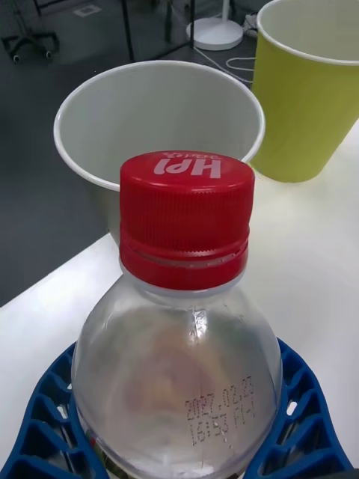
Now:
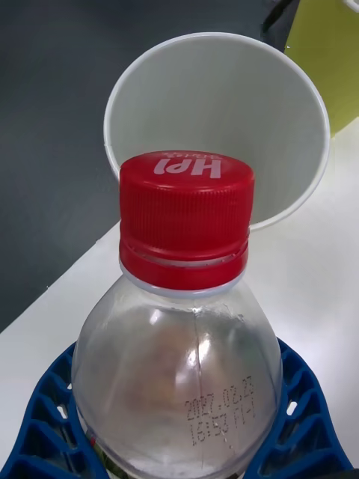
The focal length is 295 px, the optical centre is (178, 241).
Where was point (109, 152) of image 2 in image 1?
[54, 129]
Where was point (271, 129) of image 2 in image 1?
[225, 145]
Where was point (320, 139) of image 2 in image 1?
[257, 129]
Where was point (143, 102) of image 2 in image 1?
[107, 117]
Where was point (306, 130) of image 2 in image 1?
[248, 130]
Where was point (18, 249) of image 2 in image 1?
out of view
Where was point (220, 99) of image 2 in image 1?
[180, 125]
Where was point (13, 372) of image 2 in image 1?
out of view
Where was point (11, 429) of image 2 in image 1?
out of view
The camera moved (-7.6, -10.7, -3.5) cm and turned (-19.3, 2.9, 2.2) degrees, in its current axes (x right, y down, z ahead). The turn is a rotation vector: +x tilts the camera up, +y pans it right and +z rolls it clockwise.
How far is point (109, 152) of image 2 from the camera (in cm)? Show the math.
Match in image 1: (54, 129)
Lens distortion: small
With the camera's turn undone = (54, 129) rotated by (19.3, -2.9, -2.2) degrees = (-2, -6)
Shift in y = -6 - 152 = -158 px
Pixels from centre = -6 - 241 = -247 px
Depth = (focal length · move down - pixels from centre · move ahead) / shift = (295 · (-10.7) - (-247) · (-3.5)) / (-158) = (-3156.5 - 864.5) / (-158) = -4021 / (-158) = 25.4 cm
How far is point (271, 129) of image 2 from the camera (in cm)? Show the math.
Match in image 1: (225, 145)
Lens distortion: small
With the camera's turn undone = (225, 145) rotated by (19.3, -2.9, -2.2) degrees = (211, 15)
Shift in y = 15 - 129 = -114 px
Pixels from centre = 15 - 241 = -226 px
Depth = (focal length · move down - pixels from centre · move ahead) / shift = (295 · (-10.7) - (-226) · (-3.5)) / (-114) = (-3156.5 - 791) / (-114) = -3947.5 / (-114) = 34.6 cm
